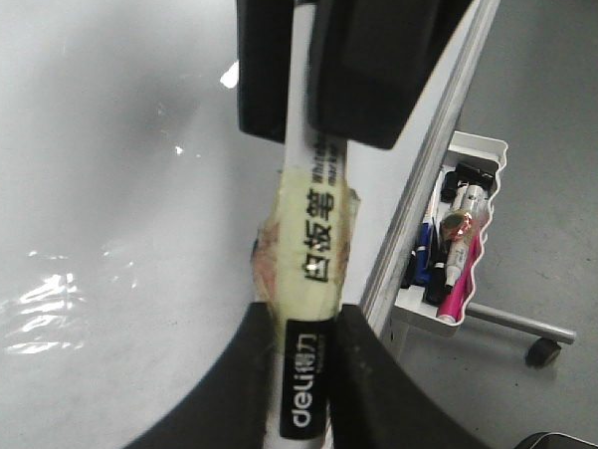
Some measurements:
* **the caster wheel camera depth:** 104.9cm.
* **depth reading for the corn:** No corn visible.
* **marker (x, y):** x=309, y=231
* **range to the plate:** Not in view.
